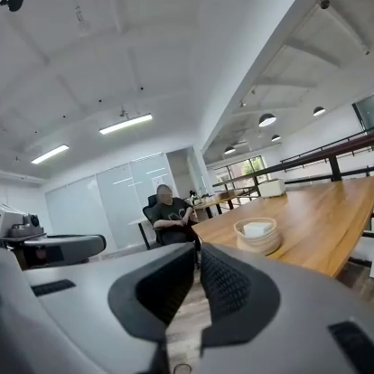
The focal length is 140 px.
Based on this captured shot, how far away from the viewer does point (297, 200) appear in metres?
0.737

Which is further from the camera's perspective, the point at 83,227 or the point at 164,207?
the point at 83,227

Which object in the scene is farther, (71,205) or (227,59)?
(71,205)

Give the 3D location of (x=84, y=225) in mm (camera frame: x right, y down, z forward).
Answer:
(-3204, 1235, 3716)

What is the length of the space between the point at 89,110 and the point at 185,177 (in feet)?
14.700

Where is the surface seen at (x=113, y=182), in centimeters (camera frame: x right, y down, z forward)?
(-222.8, -12.7, 389.3)

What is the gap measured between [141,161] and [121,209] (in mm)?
1542

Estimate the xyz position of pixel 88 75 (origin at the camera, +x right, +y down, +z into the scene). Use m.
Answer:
(-2.108, -2.272, 1.999)

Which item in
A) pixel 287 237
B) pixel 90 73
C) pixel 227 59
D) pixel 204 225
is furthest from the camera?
pixel 90 73

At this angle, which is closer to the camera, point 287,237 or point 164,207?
point 287,237

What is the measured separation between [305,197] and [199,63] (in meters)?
3.033

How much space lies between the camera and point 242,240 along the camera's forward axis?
0.478 meters

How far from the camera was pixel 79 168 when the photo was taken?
381.3cm

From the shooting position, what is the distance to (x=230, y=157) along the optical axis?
662.6cm

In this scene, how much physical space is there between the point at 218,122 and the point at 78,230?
5.055m

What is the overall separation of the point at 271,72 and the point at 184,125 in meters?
3.331

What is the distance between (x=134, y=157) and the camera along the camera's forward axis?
3.961m

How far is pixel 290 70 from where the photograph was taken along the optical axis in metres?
2.781

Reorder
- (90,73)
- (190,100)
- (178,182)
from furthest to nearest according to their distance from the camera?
1. (178,182)
2. (190,100)
3. (90,73)

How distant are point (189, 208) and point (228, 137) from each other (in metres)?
5.677

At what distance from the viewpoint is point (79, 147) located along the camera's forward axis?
12.479 ft

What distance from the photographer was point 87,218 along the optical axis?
3743 mm

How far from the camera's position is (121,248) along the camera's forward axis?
12.295 feet
